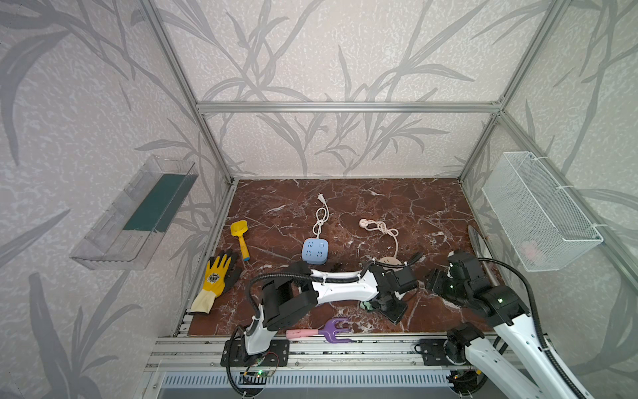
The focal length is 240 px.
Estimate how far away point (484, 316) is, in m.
0.51
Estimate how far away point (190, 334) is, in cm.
79.3
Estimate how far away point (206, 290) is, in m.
0.85
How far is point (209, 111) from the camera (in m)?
0.97
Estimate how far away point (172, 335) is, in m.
0.83
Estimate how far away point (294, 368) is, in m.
0.73
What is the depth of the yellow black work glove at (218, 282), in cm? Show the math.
Physical size ≈ 21.6 cm
Edge pixels: (207, 312), (229, 252)
Size in pixels = √((229 - 207)² + (312 - 252)²) = 64 px
Depth = focal length × physical size / size in pixels = 240 × 21.6 / 64 = 81.0 cm
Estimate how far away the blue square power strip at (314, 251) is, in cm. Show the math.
Physical size ≈ 10.8 cm
Edge pixels: (301, 251), (328, 251)
Size in pixels = 328 - 301 = 27 px
Depth = focal length × physical size / size in pixels = 240 × 10.8 / 27 = 96.0 cm
